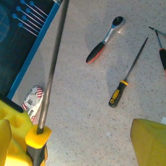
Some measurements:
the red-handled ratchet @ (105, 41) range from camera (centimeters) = 43.6
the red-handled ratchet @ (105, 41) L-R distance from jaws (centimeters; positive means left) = -9.6
